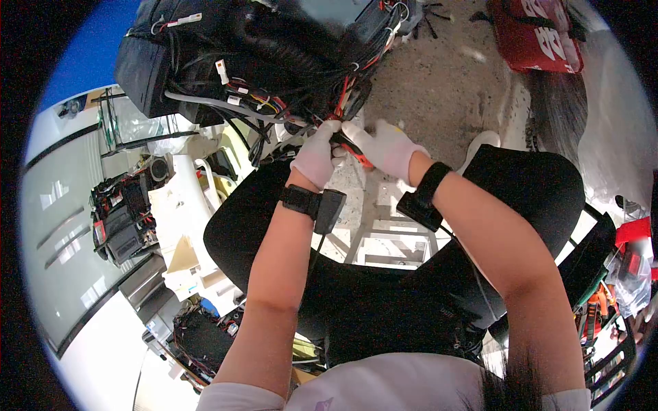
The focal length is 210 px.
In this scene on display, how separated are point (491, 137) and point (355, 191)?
517 millimetres

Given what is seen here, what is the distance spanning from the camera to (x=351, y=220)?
82.4cm

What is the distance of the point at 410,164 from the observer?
247 mm

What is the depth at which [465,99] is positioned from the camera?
524 mm

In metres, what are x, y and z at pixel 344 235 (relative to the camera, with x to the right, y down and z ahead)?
(0.002, 0.077, 0.855)

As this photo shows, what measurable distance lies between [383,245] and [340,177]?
317 millimetres

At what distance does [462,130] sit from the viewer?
0.57m

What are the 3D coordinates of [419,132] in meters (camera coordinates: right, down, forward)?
(0.247, -0.276, 0.629)

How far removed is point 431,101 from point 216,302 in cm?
94.1

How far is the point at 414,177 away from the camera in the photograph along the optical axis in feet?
0.81

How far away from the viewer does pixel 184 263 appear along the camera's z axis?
892 millimetres

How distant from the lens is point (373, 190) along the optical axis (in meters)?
0.74

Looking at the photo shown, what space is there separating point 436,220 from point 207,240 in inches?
15.34

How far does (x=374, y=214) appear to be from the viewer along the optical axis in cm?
78.0

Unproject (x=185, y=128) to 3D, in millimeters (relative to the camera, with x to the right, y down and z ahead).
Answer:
(-761, -425, 736)

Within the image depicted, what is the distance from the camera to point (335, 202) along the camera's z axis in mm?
321
